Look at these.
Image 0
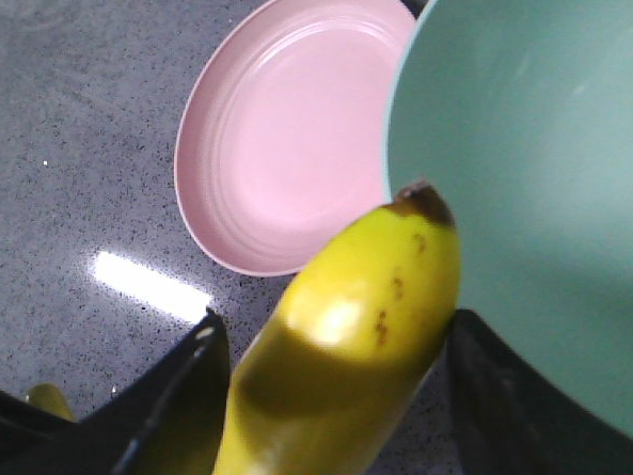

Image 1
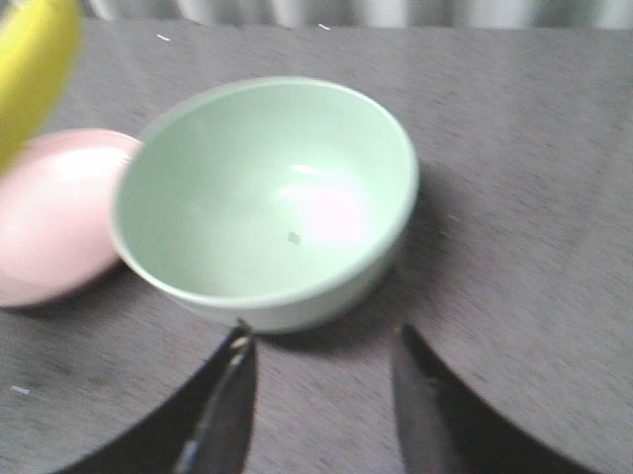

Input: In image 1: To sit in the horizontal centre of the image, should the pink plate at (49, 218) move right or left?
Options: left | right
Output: right
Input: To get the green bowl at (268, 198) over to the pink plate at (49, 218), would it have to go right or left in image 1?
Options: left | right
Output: left
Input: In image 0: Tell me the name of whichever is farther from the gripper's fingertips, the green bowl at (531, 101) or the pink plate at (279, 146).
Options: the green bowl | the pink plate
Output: the pink plate
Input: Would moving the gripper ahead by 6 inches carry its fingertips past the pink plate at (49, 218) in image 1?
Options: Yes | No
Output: No
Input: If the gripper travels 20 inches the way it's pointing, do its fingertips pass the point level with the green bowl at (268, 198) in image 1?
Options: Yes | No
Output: Yes
